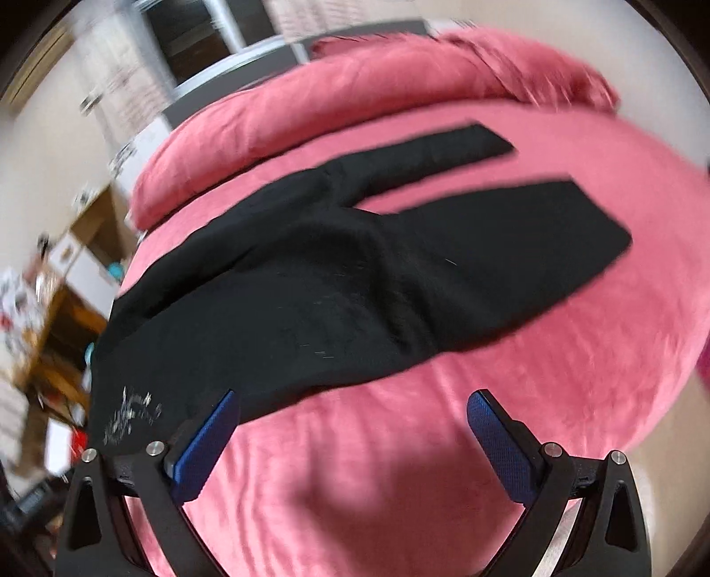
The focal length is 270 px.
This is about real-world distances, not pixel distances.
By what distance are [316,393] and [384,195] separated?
253 millimetres

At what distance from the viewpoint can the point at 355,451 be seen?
0.602 feet

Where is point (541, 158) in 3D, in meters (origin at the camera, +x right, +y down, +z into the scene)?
(0.298, -0.240, 0.306)

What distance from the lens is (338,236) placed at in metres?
0.254

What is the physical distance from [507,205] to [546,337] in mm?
162

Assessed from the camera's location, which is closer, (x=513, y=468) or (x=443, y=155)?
(x=513, y=468)

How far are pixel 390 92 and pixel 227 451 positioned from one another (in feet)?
2.400

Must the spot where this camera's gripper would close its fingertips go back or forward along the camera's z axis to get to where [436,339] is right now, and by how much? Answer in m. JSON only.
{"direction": "forward", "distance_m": 0.074}

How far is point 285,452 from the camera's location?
196 millimetres

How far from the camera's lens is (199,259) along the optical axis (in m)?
0.308

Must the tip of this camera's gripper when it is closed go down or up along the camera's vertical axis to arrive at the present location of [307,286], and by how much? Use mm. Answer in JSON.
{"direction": "up", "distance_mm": 59}

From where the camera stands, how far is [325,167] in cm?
39.1

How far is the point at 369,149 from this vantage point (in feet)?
1.316

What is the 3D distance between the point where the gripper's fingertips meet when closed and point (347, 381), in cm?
8.6

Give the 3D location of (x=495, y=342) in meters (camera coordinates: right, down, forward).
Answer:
(0.110, 0.025, 0.189)

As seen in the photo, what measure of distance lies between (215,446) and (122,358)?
15.15 inches

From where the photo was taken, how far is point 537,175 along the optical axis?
11.04 inches

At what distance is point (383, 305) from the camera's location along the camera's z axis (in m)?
0.221

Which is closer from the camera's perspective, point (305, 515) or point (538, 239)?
point (305, 515)

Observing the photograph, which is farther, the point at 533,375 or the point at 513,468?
the point at 533,375

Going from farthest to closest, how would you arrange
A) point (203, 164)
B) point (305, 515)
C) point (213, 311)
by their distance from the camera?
point (203, 164)
point (213, 311)
point (305, 515)

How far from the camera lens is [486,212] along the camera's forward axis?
254 mm

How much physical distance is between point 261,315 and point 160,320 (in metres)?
0.188

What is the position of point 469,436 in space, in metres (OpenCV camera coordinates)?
(0.082, 0.090, 0.164)

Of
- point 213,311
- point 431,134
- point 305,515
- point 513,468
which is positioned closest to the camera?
point 513,468

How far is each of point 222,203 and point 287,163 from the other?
0.535ft

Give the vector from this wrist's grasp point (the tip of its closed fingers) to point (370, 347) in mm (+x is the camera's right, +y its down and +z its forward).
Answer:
(13, -6, 92)
